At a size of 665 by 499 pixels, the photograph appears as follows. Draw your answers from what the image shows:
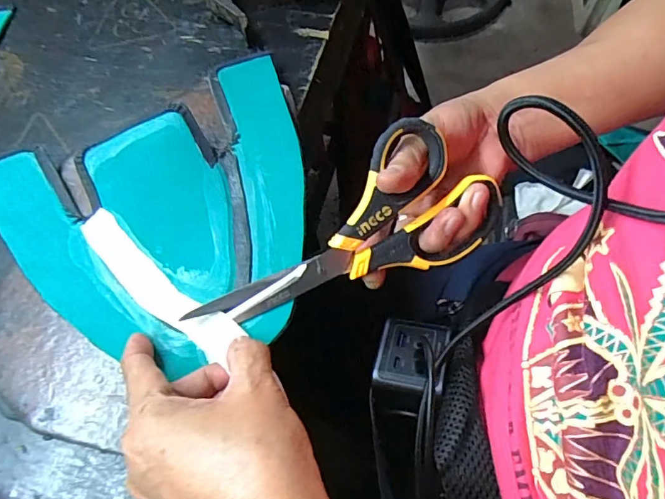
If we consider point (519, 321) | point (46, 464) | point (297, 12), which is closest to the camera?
point (519, 321)

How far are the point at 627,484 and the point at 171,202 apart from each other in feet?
0.95

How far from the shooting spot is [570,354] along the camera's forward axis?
0.21 metres

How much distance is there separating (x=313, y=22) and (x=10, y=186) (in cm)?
27.7

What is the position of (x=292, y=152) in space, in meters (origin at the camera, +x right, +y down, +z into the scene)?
(-0.028, -0.069, 0.350)

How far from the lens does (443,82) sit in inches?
54.04

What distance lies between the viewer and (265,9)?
17.76 inches

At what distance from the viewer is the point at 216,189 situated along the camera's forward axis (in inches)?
13.17

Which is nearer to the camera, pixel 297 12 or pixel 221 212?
pixel 221 212

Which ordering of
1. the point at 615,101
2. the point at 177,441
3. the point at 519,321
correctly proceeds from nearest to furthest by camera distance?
1. the point at 177,441
2. the point at 519,321
3. the point at 615,101

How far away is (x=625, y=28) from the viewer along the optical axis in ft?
1.06

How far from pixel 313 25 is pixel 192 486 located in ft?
1.26

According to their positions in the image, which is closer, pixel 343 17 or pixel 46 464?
pixel 46 464

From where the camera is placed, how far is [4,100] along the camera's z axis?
42.6 centimetres

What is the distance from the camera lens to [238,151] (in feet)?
1.15

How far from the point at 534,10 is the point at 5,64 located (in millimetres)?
1427

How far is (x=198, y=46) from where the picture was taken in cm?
44.0

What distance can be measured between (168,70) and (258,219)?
0.19 meters

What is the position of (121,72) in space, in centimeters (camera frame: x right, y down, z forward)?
(-18.2, -15.2, 43.1)

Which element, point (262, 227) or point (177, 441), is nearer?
point (177, 441)

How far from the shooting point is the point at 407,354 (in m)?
0.32

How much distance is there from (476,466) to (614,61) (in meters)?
0.27

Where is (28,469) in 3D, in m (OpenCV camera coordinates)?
(-0.174, 0.126, 0.288)
